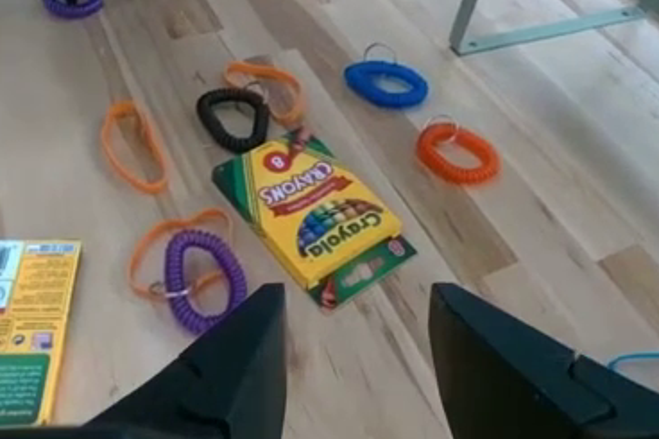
In the real world, the longest dimension of the glossy crayon box seen at (321, 219) is about 0.111 meters.
